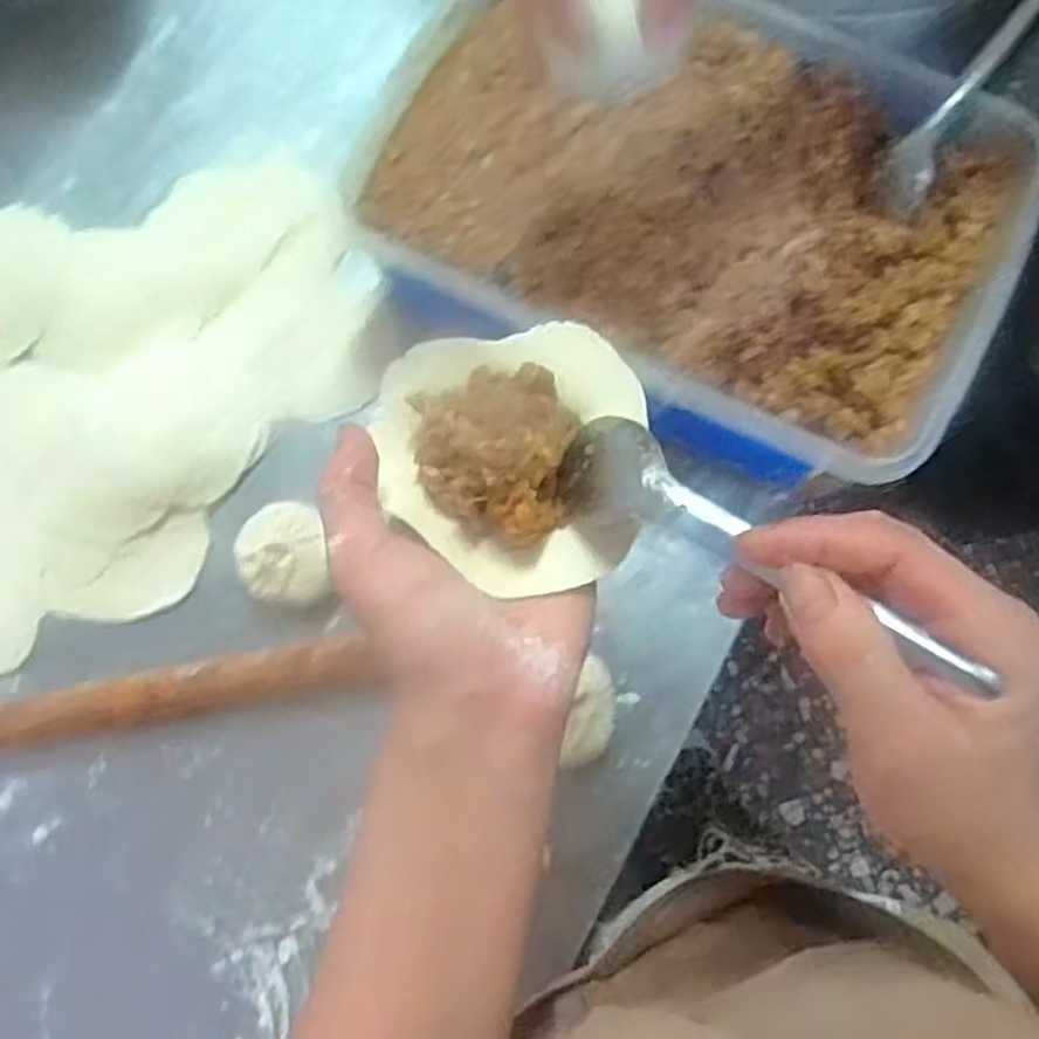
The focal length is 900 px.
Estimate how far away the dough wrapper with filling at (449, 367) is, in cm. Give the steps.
Opposite edges: (368, 423), (648, 423)
Actual span: about 9.9 cm
Span in the image = 648 - 368 = 280 px
Distance from the camera = focal length * actual span / span in the image = 900 * 9.9 / 280 = 31.8 cm
